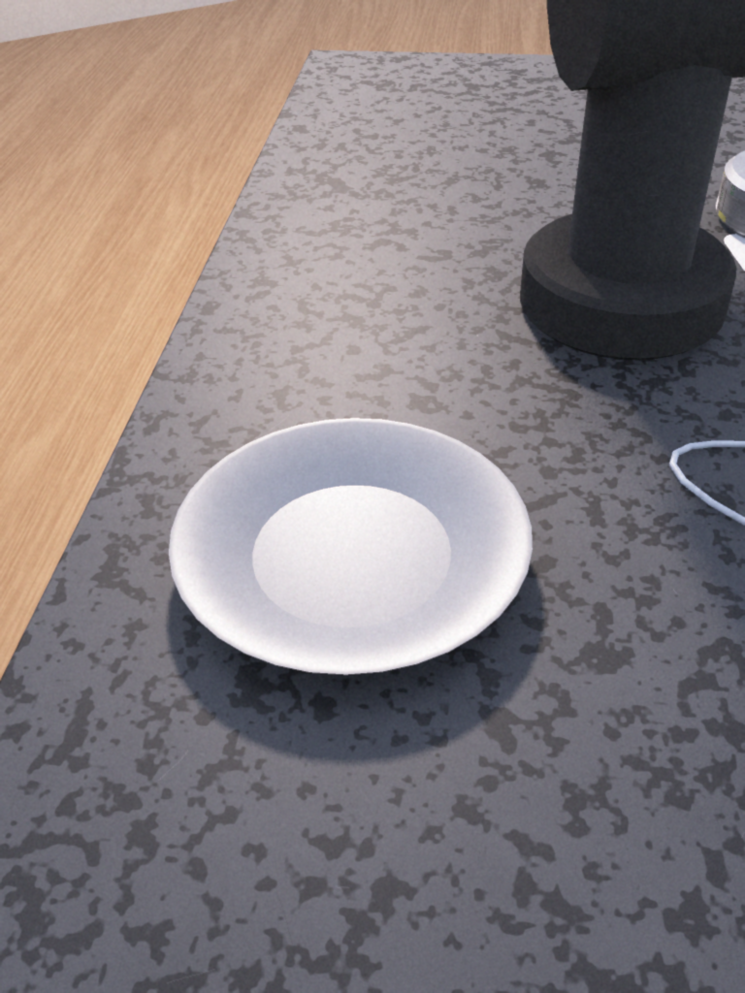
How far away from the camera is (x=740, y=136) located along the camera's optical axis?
0.757 metres

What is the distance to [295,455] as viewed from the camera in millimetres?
464

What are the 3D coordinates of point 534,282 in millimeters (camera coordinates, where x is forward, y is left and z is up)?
(546, -89, 118)

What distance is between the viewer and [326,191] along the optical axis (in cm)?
70.0

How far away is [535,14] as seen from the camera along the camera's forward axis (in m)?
3.177

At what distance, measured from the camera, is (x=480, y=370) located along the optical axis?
534 mm

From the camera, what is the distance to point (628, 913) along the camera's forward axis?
0.313 m

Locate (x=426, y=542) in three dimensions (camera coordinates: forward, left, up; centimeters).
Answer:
(43.2, -2.4, -2.0)

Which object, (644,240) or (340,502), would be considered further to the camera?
(644,240)

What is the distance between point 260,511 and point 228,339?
15.4cm

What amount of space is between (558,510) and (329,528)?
10.5cm

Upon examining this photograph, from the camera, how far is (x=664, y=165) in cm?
48.6

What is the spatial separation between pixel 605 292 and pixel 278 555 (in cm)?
23.3

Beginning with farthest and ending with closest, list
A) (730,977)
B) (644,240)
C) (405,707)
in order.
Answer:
(644,240) → (405,707) → (730,977)

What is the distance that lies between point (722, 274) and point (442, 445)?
198 mm

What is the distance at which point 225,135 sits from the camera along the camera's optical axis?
2502 mm

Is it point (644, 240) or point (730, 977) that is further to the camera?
point (644, 240)

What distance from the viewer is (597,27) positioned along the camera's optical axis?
437mm

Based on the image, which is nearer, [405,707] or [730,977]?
[730,977]

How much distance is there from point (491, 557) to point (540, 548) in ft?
0.104

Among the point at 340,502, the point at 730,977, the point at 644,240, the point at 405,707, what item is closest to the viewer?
the point at 730,977

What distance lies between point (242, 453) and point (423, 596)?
114 mm

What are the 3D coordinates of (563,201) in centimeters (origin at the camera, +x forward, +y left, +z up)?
(68.2, -13.1, 20.4)
